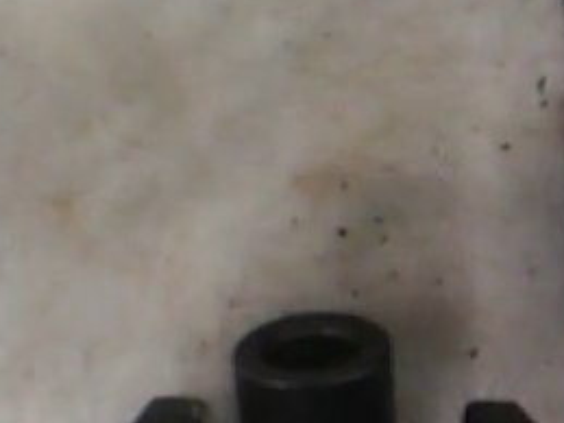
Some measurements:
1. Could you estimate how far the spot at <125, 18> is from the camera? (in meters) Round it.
0.11 m
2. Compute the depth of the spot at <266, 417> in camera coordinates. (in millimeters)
114 mm
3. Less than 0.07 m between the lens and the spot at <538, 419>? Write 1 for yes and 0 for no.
0
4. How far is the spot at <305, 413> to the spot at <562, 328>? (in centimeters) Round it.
4 cm
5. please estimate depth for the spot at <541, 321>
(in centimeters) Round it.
13 cm
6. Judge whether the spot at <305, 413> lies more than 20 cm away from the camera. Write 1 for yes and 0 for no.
0
